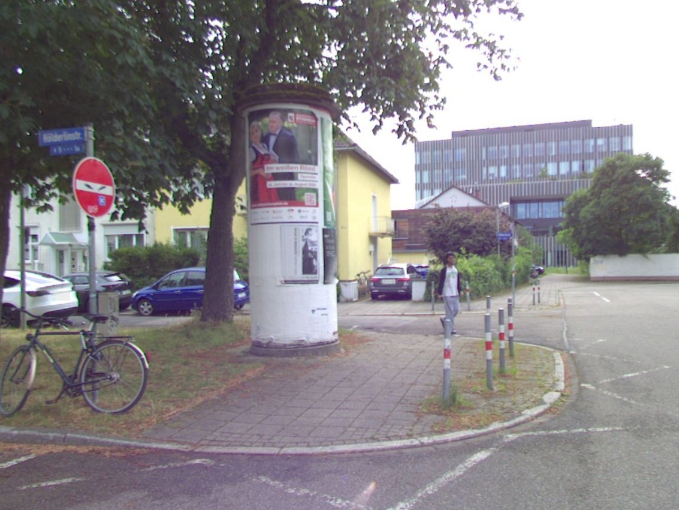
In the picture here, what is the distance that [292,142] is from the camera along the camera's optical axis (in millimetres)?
9020

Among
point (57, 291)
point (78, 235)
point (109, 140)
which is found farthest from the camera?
point (78, 235)

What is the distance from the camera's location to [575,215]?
162 feet

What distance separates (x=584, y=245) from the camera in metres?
48.7

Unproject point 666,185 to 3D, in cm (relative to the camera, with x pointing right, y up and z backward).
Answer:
(2593, 536, -4581)

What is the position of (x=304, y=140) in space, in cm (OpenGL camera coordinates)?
(-52, 166, -907)

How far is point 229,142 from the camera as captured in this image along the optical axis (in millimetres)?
12379

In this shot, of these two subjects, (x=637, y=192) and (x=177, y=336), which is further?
(x=637, y=192)

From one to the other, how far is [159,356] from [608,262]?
45.7 m

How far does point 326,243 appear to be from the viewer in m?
9.30

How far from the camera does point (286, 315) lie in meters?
8.95

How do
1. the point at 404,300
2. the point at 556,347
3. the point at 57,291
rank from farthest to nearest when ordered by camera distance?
1. the point at 404,300
2. the point at 57,291
3. the point at 556,347

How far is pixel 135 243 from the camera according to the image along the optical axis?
31.2 meters

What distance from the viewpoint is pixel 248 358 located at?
9116 millimetres

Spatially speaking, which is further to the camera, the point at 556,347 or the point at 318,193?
the point at 556,347

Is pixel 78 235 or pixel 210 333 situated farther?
pixel 78 235

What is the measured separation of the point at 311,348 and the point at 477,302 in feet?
53.1

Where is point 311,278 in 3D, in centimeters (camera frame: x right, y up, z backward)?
(-41, -34, -905)

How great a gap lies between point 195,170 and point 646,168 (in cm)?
4161

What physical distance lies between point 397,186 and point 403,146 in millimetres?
25903

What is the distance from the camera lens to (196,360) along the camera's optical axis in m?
8.83

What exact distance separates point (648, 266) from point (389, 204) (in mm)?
23500

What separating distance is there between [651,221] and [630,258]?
4.03m
